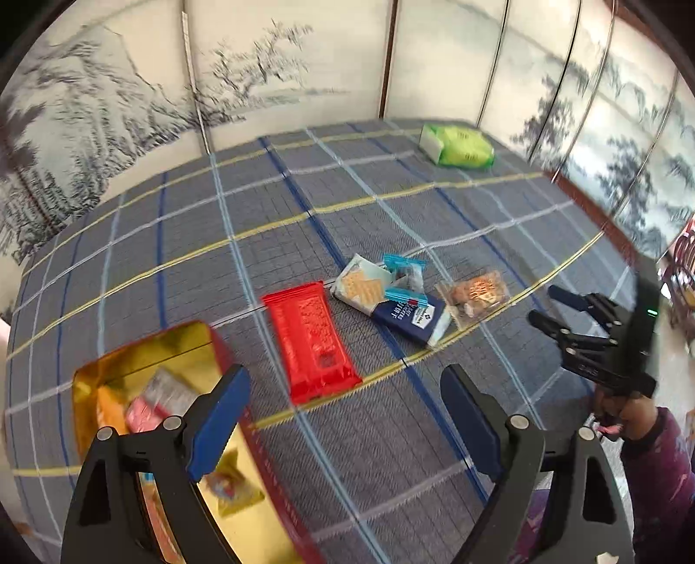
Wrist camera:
So how far away from us is point <352, 324> in this picture?
Answer:
roughly 25.8 cm
what depth is point <574, 322> at
Answer:
roughly 27.3 cm
Farther one, point <215, 418> or point <339, 403>?
Answer:
point <339, 403>
Can you tell if point <154, 181> is closer to the camera than point <270, 326>? (Y/N)
Answer:
N
Distance of point <330, 267> from the lens?
Answer:
roughly 29.4 cm
How far does point <352, 324> sit from point <154, 181>?
Answer:
roughly 47.8 cm
What is the direct line distance between point <574, 322> and point <330, 267>?
Answer:
roughly 34.7 cm
